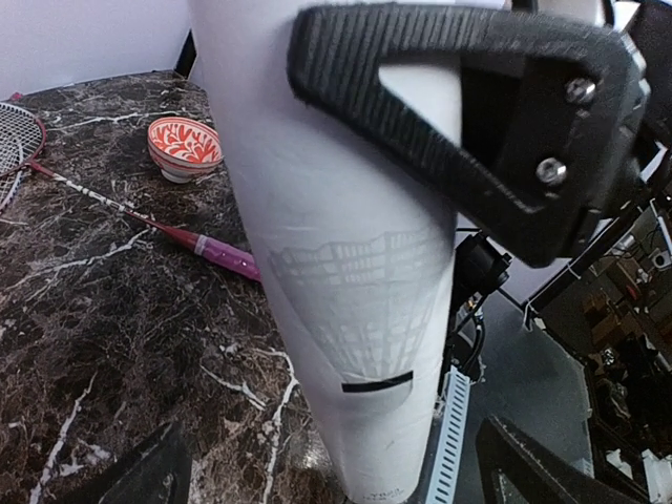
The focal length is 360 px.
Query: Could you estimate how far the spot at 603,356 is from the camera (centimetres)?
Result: Measured from the camera, the spot at 603,356 is 257.5 centimetres away.
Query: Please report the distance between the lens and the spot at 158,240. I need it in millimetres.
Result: In this image, the depth of the spot at 158,240 is roughly 379 millimetres.
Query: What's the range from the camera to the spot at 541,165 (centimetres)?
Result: From the viewpoint of this photo, the spot at 541,165 is 7.2 centimetres away.
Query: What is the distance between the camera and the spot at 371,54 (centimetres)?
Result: The camera is separated from the spot at 371,54 by 5.3 centimetres.
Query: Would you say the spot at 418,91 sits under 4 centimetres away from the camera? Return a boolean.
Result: False
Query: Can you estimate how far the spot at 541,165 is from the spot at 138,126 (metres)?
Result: The real-world distance between the spot at 138,126 and the spot at 541,165 is approximately 0.588 metres.
